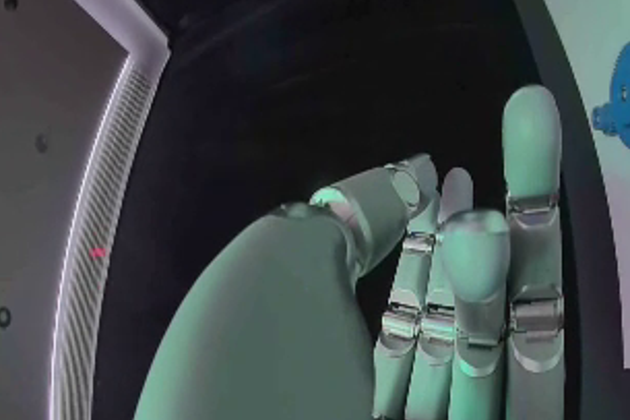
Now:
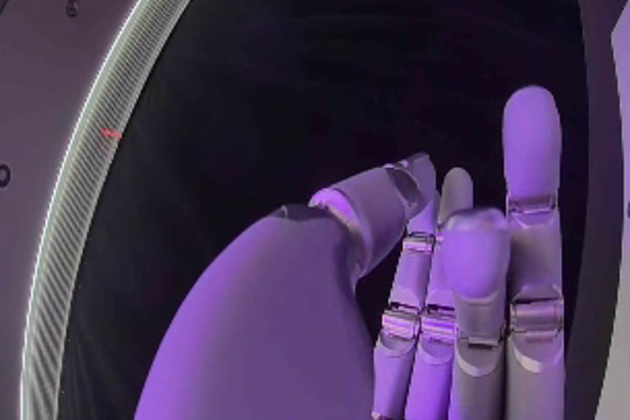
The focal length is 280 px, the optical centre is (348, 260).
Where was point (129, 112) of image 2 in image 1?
[114, 229]
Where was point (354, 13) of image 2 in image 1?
[301, 65]
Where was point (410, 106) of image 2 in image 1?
[370, 130]
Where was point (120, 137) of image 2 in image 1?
[110, 254]
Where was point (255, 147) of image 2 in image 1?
[235, 224]
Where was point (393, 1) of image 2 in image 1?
[334, 40]
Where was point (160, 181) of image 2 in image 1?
[154, 284]
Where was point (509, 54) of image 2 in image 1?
[451, 44]
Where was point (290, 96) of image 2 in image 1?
[258, 164]
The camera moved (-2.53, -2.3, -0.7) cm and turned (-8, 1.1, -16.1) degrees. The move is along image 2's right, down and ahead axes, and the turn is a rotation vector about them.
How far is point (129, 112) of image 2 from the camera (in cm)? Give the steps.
In image 1: (114, 229)
Lens distortion: too large to triangulate
Estimated depth: about 124.7 cm
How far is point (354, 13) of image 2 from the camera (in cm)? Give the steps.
In image 1: (301, 65)
Lens distortion: too large to triangulate
Estimated depth: about 77.3 cm
